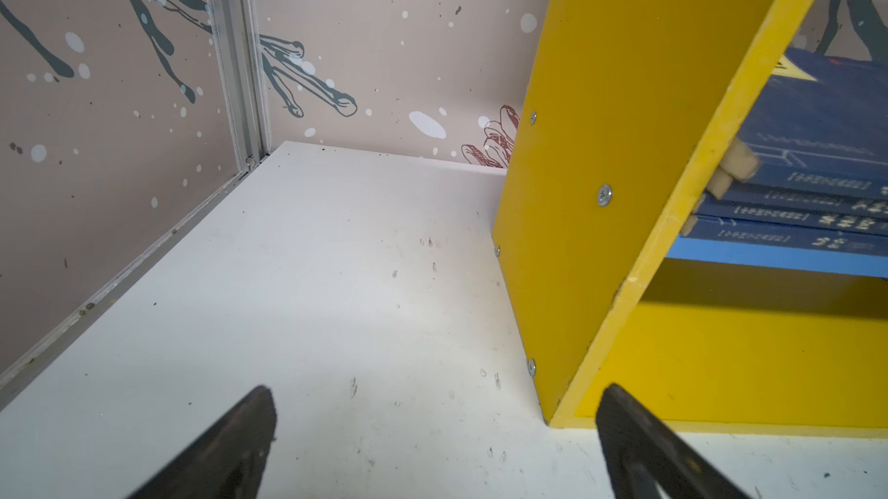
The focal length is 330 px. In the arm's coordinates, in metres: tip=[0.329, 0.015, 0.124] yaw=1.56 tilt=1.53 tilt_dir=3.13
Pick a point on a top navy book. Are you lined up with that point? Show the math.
Top navy book: at (821, 131)
Going straight down, the gripper lands: below the picture
Offset right in the picture ≈ 0.153 m
Offset up in the picture ≈ 0.073 m
Picture right, in the arm's axes = (cos(yaw), sin(yaw)) = (cos(1.56), sin(1.56)) = (0.011, 1.000)
Picture up, in the arm's axes = (-sin(yaw), cos(yaw)) = (-1.000, 0.011)
Move = offset right × picture right + offset up × picture up = 0.153 × (0.011, 1.000) + 0.073 × (-1.000, 0.011) = (-0.071, 0.154) m
New position = tip + move = (0.329, 0.015) + (-0.071, 0.154) = (0.258, 0.169) m
Length of the move = √((-0.071)² + 0.154²) = 0.170 m
Lined up (within 0.02 m)? 0.170 ≥ 0.02, so no
